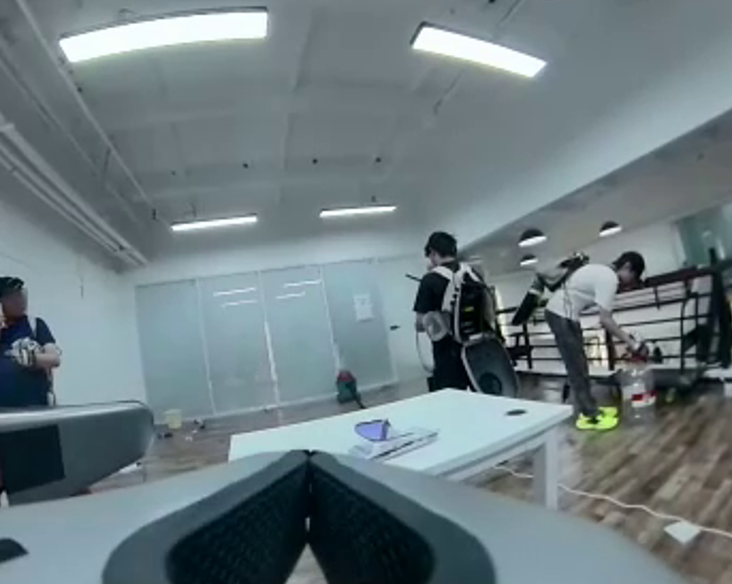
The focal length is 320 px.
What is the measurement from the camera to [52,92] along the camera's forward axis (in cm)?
190.4

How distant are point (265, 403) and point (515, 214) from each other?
4.73 m

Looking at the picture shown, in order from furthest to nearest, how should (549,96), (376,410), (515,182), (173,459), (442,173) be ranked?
(442,173), (515,182), (549,96), (173,459), (376,410)

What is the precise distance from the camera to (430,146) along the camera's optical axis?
4.84m

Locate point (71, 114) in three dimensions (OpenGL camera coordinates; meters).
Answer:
(-2.957, 1.916, -2.256)

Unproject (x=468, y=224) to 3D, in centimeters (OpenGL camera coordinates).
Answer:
(167.0, 108.1, -518.9)

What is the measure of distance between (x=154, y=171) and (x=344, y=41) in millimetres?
3148

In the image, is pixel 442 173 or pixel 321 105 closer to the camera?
pixel 321 105

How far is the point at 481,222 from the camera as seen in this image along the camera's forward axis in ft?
16.05

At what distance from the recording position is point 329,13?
7.662 ft

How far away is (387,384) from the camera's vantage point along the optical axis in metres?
5.66

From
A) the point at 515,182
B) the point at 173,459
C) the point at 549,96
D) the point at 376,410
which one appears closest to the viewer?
the point at 376,410

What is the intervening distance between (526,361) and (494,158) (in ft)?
9.56

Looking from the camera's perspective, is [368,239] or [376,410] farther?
[368,239]

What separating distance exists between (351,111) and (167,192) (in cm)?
282.0

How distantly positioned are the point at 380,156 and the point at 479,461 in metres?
5.08

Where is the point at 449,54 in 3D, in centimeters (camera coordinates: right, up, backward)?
(63.4, 165.8, -199.6)

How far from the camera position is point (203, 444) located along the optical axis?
319.7cm

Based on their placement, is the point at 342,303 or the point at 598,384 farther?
the point at 342,303

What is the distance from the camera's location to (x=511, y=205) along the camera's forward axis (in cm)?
429.7

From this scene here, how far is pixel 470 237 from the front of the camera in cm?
520.9

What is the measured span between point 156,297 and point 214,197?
1.96 metres

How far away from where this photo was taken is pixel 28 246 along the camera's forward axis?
221.0 cm
